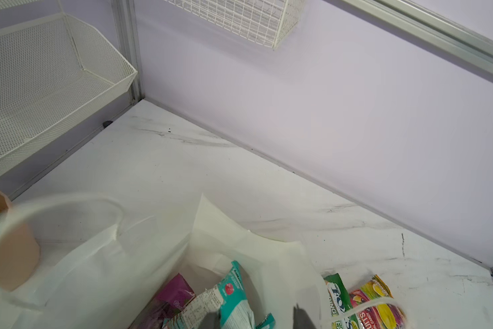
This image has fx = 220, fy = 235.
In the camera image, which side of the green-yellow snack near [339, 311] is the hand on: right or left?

left

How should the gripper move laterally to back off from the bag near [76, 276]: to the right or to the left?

right

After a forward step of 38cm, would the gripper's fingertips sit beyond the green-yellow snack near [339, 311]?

Yes.

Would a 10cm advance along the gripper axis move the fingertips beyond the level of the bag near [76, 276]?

Yes.

